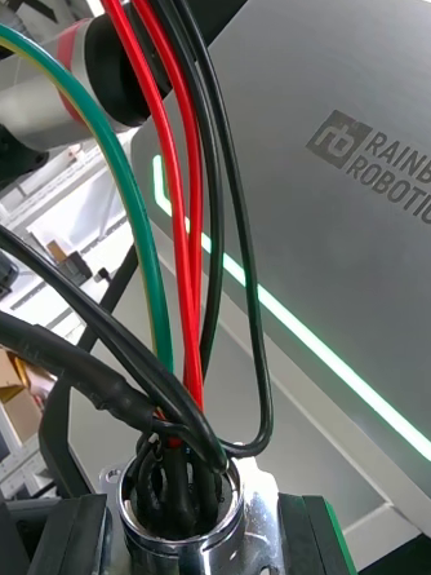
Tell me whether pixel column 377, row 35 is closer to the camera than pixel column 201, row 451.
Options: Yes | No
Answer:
No
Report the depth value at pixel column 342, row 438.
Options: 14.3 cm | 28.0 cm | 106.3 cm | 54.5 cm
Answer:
14.3 cm
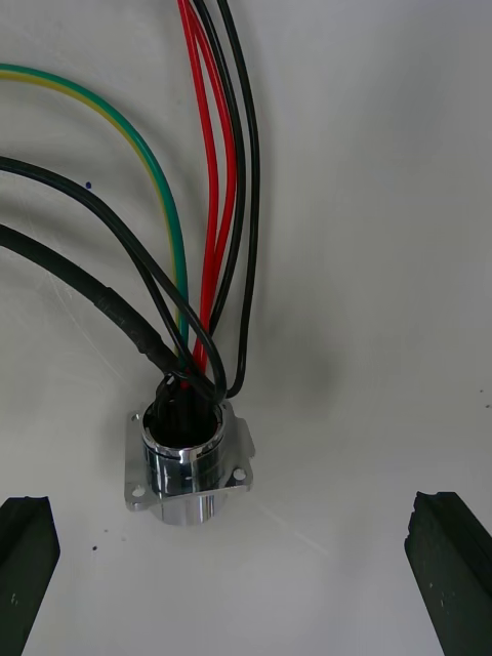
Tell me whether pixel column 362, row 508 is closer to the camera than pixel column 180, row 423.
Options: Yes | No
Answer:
No
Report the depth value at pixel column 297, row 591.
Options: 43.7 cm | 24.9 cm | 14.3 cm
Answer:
14.3 cm
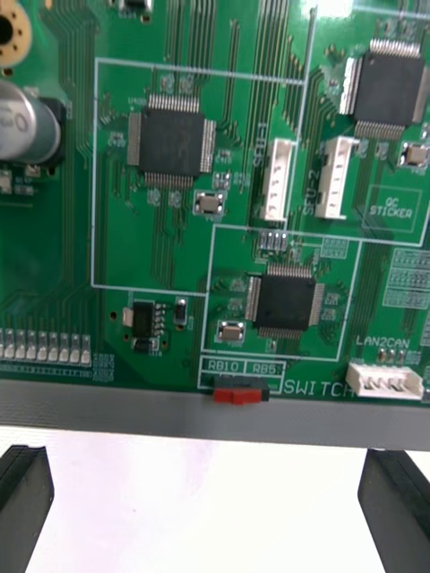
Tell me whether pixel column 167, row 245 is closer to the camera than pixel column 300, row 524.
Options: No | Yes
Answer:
Yes
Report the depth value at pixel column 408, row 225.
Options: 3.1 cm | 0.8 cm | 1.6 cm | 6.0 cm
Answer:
6.0 cm
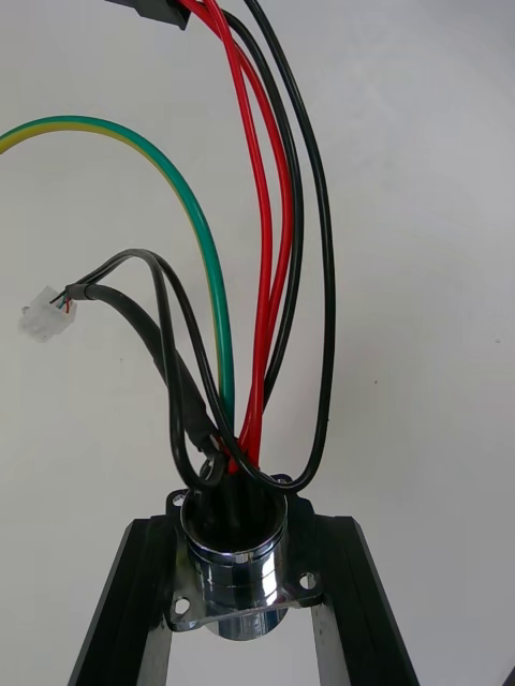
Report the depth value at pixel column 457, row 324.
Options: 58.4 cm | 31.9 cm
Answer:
31.9 cm
